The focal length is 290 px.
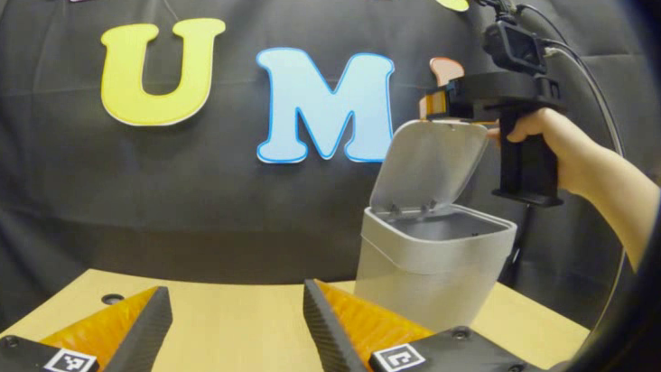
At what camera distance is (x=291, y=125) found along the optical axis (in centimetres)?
69.5

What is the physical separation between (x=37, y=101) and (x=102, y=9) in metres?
0.38

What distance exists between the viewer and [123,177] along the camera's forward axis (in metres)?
0.58

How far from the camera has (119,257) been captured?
619mm

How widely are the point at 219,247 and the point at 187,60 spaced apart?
1.861 ft

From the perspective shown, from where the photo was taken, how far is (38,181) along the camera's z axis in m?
0.49

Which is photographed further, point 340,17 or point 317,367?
point 340,17

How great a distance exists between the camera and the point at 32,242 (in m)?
0.51

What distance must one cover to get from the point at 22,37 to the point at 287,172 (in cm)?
99.4

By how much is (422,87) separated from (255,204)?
0.64 metres

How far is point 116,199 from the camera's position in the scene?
58.8cm

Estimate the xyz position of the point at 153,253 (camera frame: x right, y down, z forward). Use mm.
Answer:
(-456, 219, 647)

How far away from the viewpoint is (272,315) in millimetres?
618

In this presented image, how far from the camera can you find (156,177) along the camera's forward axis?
616 mm

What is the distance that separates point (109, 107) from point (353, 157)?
656 millimetres

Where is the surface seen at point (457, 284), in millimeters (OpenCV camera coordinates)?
(200, 162, 379)

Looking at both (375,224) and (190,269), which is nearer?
(375,224)

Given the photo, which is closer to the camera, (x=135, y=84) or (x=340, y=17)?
(x=135, y=84)

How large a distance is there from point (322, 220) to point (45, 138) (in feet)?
2.70

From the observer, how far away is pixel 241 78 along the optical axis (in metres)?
0.65

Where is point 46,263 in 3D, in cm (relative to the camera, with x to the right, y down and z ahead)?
(-82.6, 31.2, 53.5)
